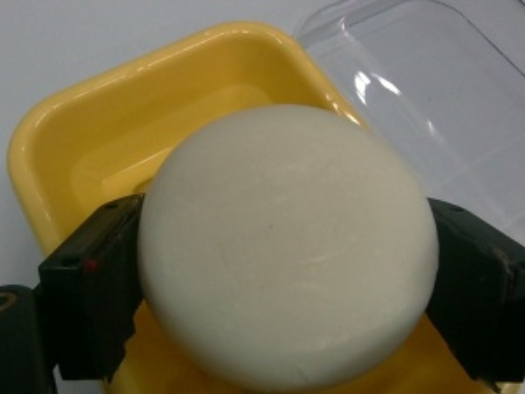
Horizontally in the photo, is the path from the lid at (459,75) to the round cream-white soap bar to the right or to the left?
left
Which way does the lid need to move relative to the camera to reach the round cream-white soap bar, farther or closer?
closer
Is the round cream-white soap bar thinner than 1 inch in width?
no
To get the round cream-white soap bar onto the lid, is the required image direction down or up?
up
